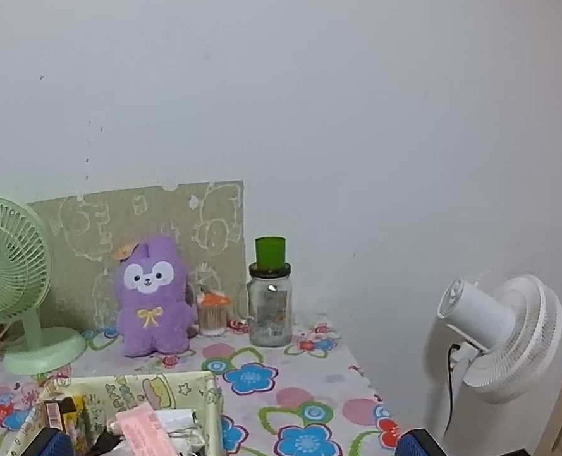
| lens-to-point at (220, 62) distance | 70.1 cm |
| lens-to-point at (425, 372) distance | 89.7 cm |
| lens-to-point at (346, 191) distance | 78.6 cm |
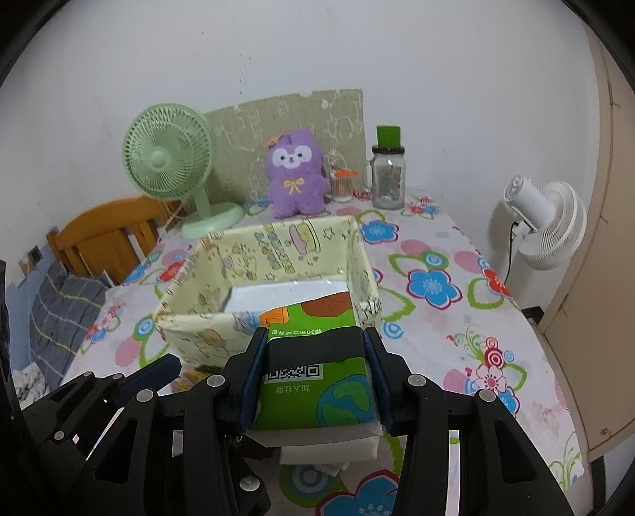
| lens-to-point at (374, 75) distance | 44.2 cm |
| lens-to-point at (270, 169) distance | 52.3 cm |
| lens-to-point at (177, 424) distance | 6.1 cm |
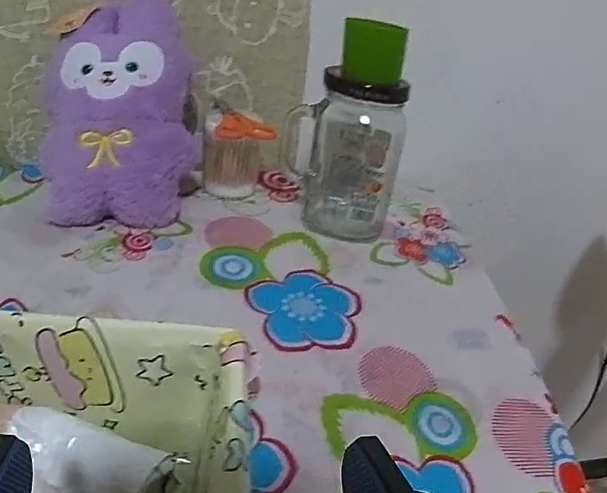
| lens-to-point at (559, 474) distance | 26.2 cm |
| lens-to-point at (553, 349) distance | 76.5 cm |
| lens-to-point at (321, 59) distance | 49.8 cm |
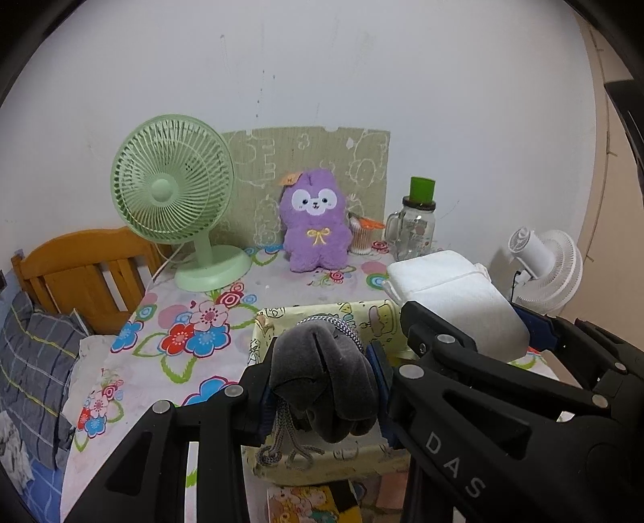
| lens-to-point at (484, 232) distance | 65.6 cm |
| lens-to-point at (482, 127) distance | 48.0 cm |
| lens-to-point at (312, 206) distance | 46.5 cm |
